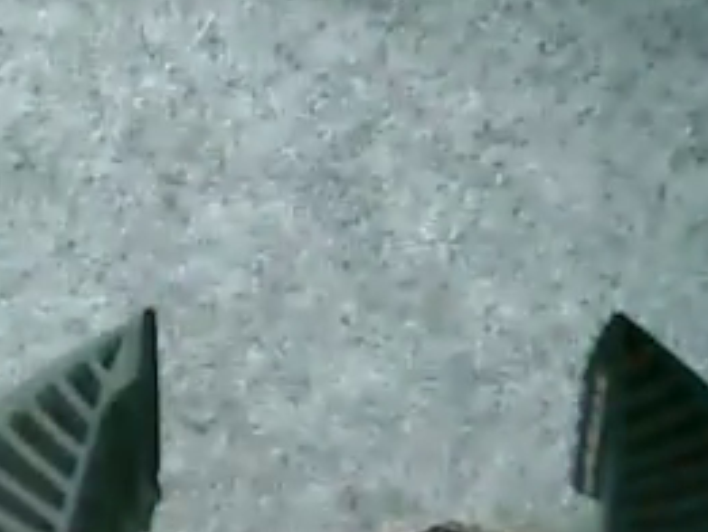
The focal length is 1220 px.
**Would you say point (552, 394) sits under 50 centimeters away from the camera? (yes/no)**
yes

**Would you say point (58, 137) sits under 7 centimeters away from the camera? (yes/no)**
no

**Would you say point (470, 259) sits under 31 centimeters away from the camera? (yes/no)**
yes

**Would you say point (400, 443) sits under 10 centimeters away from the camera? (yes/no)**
no

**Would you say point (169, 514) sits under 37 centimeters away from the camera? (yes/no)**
yes

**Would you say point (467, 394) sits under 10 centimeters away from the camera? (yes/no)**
no

